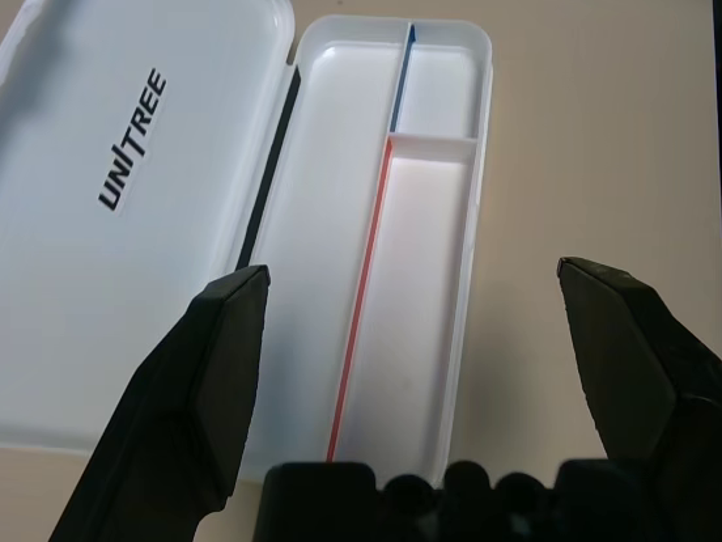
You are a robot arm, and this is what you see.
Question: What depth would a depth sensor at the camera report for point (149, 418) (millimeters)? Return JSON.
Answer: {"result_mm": 76}

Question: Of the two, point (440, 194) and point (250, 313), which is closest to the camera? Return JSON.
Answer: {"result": "point (250, 313)"}

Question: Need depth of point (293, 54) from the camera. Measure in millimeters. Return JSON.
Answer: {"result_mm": 246}

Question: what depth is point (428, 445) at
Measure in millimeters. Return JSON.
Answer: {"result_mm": 178}

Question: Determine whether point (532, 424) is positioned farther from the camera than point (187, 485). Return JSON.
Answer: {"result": true}

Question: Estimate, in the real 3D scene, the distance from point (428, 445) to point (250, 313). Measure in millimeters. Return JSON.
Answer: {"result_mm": 96}

